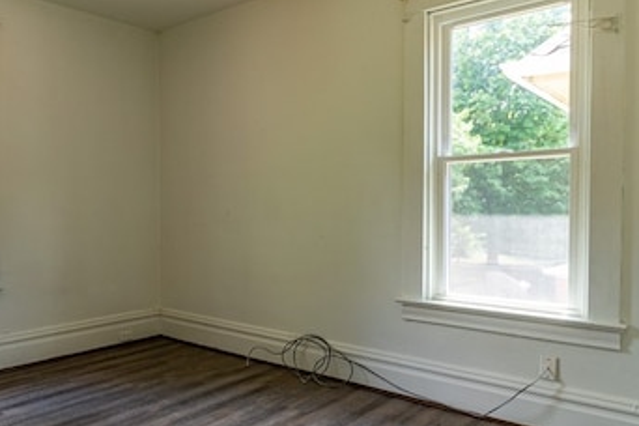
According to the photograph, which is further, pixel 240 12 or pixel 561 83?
pixel 240 12

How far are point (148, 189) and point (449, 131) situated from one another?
252cm

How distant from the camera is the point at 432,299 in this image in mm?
3428

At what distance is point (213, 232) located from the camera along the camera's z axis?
4368 mm

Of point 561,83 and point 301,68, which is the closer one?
point 561,83

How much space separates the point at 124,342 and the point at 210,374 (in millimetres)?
1087

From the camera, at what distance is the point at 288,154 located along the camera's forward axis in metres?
3.96

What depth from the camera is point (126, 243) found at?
4.43 metres

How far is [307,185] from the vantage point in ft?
12.7

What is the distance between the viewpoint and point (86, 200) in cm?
411

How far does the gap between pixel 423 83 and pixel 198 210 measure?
2.01 m

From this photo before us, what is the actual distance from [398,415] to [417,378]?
33cm

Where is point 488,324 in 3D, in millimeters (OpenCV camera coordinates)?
(880, 607, 3232)

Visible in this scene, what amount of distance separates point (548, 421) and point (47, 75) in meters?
3.83

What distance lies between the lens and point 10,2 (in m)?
3.58

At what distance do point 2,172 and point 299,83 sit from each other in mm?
2154

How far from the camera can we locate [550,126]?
3144mm

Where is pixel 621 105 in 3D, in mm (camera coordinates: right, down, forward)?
(1353, -491, 2926)

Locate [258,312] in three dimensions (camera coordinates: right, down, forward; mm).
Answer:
(-467, 749, 4115)

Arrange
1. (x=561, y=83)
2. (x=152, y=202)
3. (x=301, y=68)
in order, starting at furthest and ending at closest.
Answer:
1. (x=152, y=202)
2. (x=301, y=68)
3. (x=561, y=83)

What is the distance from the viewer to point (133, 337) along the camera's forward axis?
4443 mm

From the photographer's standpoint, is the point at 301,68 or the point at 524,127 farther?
the point at 301,68

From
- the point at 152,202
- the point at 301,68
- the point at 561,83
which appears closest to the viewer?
the point at 561,83
